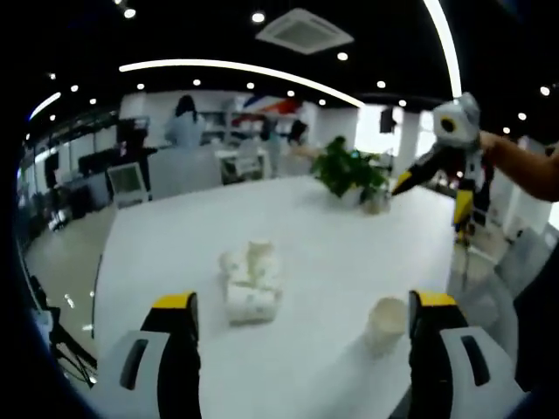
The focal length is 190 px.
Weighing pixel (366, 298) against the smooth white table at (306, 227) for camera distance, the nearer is pixel (366, 298).
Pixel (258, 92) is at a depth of 4677 millimeters.
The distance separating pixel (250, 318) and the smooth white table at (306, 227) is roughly 431 millimeters.
